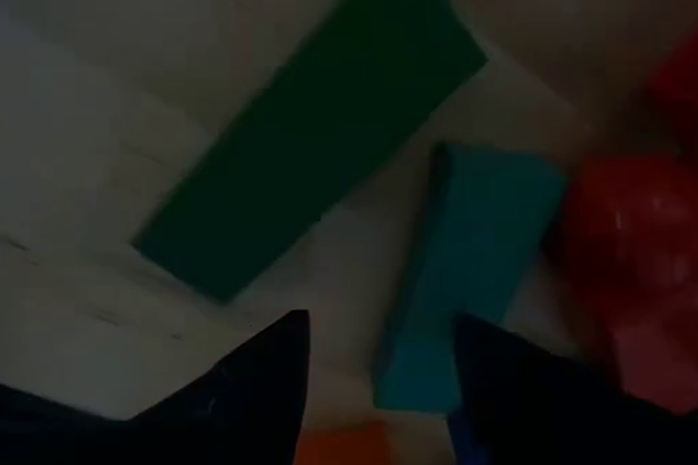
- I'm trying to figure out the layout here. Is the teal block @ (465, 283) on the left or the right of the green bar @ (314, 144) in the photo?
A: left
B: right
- B
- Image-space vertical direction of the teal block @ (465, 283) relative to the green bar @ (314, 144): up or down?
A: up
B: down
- B
